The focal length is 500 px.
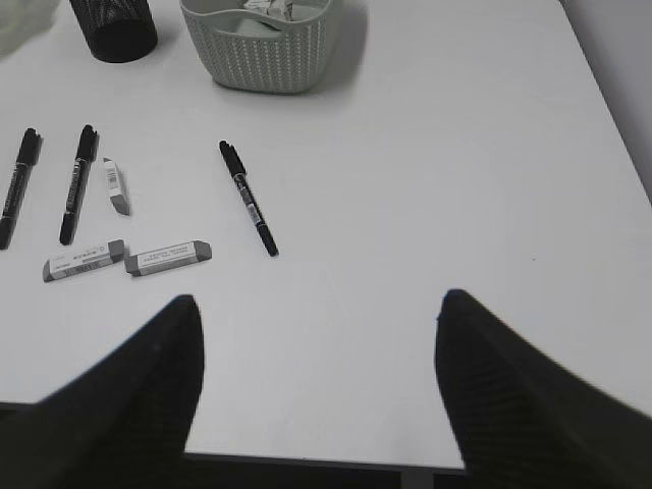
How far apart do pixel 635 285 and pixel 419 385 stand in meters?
0.190

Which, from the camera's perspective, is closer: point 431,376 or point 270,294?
point 431,376

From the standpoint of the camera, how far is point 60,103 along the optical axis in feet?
1.716

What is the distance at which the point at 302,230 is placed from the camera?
42.1 cm

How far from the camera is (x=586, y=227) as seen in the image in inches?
16.56

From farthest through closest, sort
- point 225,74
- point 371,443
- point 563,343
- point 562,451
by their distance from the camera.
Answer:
point 225,74 → point 563,343 → point 371,443 → point 562,451

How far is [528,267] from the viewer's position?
39.7 centimetres

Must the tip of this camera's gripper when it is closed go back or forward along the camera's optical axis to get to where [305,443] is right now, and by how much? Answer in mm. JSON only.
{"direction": "forward", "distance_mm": 199}

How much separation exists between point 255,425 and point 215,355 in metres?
0.058

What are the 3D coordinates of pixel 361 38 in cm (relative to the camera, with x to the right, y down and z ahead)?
(4.0, -22.0, 59.1)

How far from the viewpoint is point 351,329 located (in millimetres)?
366

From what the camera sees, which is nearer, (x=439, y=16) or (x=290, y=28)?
(x=290, y=28)

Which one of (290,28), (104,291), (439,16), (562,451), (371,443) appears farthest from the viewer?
(439,16)

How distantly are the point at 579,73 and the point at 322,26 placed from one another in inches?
11.35

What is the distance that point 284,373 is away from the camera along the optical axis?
34.7 cm

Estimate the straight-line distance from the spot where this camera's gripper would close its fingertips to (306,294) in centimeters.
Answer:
26.5

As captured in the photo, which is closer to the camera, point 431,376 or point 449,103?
point 431,376

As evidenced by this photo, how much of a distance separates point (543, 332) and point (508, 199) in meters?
0.126

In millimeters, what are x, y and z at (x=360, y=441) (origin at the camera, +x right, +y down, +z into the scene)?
(21, 138, 320)

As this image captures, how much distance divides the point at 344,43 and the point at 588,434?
571 millimetres

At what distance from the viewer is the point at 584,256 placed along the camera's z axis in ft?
1.325

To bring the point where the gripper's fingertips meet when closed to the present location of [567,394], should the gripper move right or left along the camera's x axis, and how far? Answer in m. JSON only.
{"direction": "right", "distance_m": 0.038}

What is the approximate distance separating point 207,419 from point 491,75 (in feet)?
1.452

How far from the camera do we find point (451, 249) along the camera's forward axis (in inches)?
16.09

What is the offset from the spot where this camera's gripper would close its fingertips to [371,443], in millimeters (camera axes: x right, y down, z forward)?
(29, 114, 198)

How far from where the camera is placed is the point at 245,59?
1.610 ft

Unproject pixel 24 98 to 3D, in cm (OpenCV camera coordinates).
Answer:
(-31.7, -13.3, 52.9)
